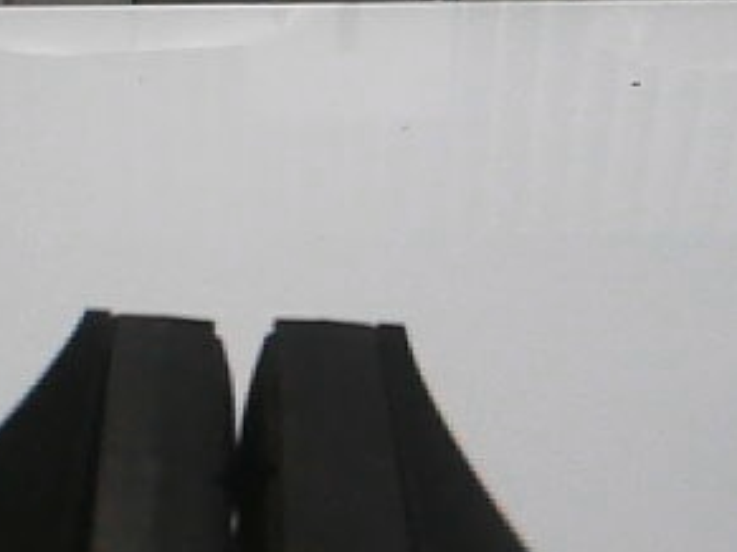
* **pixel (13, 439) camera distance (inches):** 3.6
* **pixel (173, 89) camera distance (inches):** 29.1
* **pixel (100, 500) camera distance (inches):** 3.5
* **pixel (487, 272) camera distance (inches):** 21.6
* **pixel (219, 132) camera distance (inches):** 26.8
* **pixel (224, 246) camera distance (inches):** 22.0
